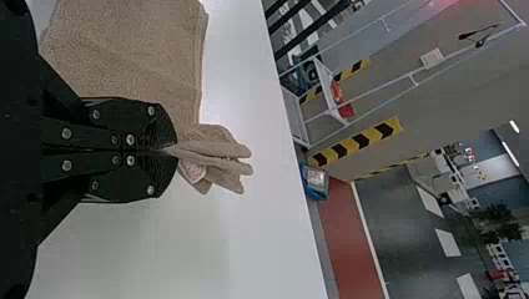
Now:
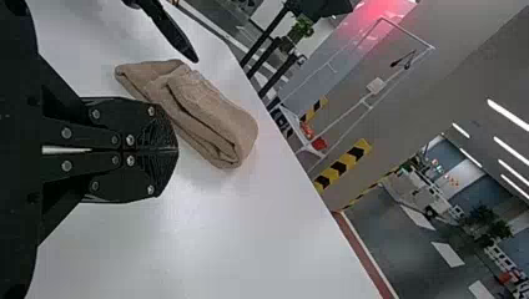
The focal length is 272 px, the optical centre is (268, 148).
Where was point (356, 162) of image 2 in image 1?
[381, 140]
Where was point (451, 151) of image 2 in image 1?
[490, 141]
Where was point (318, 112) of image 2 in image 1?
[356, 74]
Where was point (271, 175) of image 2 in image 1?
[242, 184]
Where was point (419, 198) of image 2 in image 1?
[438, 183]
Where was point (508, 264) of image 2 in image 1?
[505, 264]
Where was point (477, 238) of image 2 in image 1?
[483, 233]
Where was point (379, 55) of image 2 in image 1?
[449, 21]
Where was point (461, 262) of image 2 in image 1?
[457, 253]
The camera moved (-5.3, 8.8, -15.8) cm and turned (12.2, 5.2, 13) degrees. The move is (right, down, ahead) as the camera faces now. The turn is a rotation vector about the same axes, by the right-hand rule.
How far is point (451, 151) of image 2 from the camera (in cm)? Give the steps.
Same point in image 1: (490, 141)
Lens distortion: small
Corrected for the turn = (490, 141) rotated by (-12.2, -5.2, -13) degrees = (451, 153)
Disparity in y = 153 - 151 = 2 px, too small to triangulate
Depth ≈ 1041.0 cm
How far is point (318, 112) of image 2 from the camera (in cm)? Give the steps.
Same point in image 1: (356, 74)
Lens distortion: small
Corrected for the turn = (356, 74) rotated by (-12.2, -5.2, -13) degrees = (315, 120)
Disparity in y = 120 - 112 = 8 px, too small to triangulate
Depth ≈ 257.9 cm
